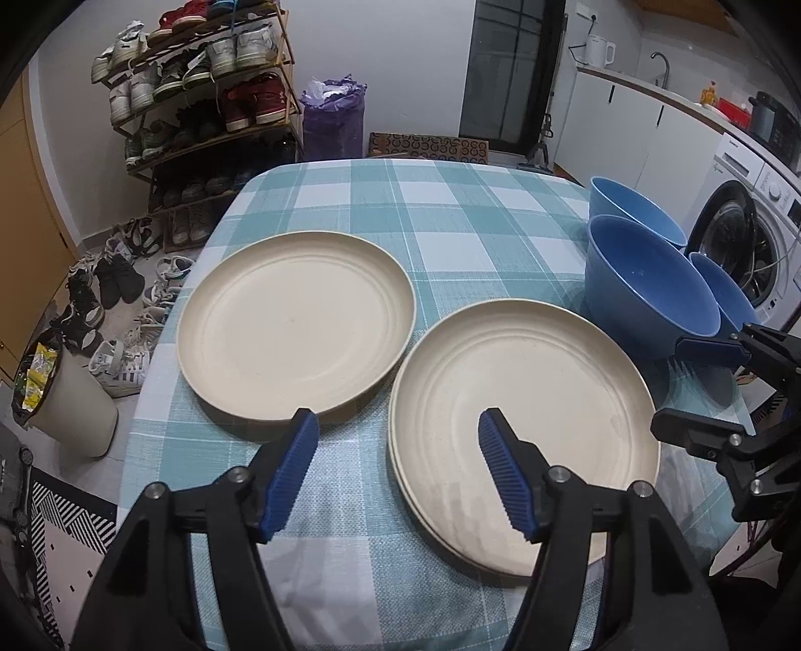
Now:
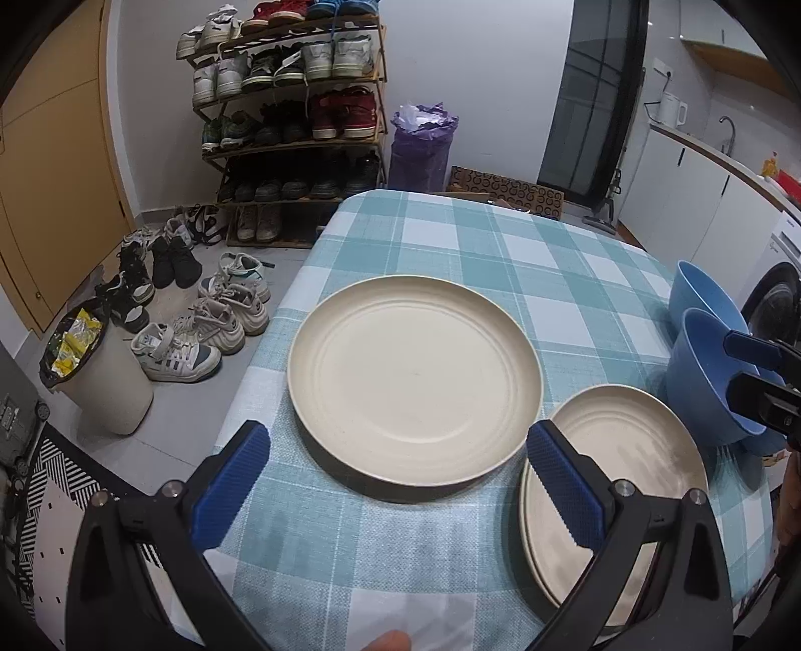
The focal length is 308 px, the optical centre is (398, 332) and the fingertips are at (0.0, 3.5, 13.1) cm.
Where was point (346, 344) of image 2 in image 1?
[230, 308]
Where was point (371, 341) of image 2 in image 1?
[253, 300]
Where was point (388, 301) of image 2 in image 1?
[269, 262]
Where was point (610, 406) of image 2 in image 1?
[508, 323]
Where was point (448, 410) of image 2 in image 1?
[325, 348]
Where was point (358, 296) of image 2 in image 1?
[241, 263]
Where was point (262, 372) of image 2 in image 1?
[166, 348]
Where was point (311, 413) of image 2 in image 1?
[200, 375]
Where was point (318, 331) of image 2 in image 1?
[205, 302]
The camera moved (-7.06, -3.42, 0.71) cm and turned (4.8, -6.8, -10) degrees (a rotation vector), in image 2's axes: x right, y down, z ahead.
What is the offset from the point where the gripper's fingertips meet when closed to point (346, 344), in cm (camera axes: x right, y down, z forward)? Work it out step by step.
In image 1: (230, 308)
Lens distortion: too large to triangulate
Estimated depth ≈ 25.5 cm
Right of the camera = (x − centre x) × depth / focal length = (346 − 398) × 25.5 / 308 = -4.3 cm
Down from the camera = (y − centre y) × depth / focal length = (344 − 332) × 25.5 / 308 = 1.0 cm
Offset = (right, down, depth) − fingertips = (-4.3, 1.0, 25.5) − (0.0, 3.5, 13.1) = (-4.3, -2.5, 12.4) cm
Between the fingers? no
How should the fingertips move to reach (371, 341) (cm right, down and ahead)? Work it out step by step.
In image 1: (253, 300)
Lens distortion: too large to triangulate
Estimated depth ≈ 26.1 cm
Right of the camera = (x − centre x) × depth / focal length = (371 − 398) × 26.1 / 308 = -2.3 cm
Down from the camera = (y − centre y) × depth / focal length = (341 − 332) × 26.1 / 308 = 0.8 cm
Offset = (right, down, depth) − fingertips = (-2.3, 0.8, 26.1) − (0.0, 3.5, 13.1) = (-2.3, -2.7, 13.0) cm
Between the fingers? no
